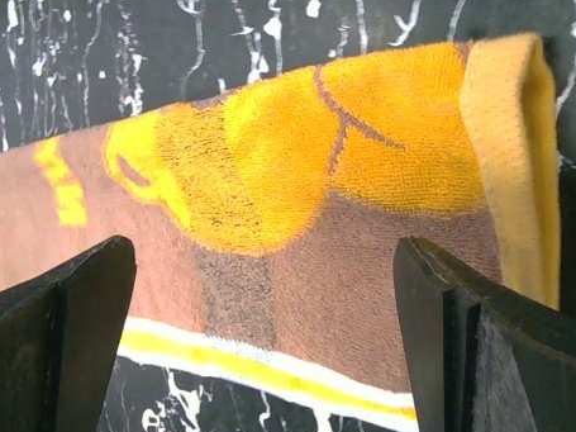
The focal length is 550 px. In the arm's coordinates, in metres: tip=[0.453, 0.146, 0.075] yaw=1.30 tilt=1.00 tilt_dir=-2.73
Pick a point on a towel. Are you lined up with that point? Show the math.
Towel: pixel (263, 184)
Going straight down, the gripper lands at: (368, 216)
Gap right in the image ~ -0.047 m
Gap up in the image ~ 0.006 m
Image right, in the arm's axes = (cos(yaw), sin(yaw)) = (cos(1.30), sin(1.30)) = (0.267, 0.964)
Image up, in the arm's axes = (-sin(yaw), cos(yaw)) = (-0.964, 0.267)
Move = gap right * image right + gap up * image up = -0.047 * (0.267, 0.964) + 0.006 * (-0.964, 0.267) = (-0.018, -0.044) m
Target = tip + move = (0.453, 0.146) + (-0.018, -0.044) = (0.435, 0.102) m
Distance to move = sqrt((-0.018)**2 + (-0.044)**2) = 0.048 m
Lined up (within 0.02 m)? 0.048 >= 0.02, so no
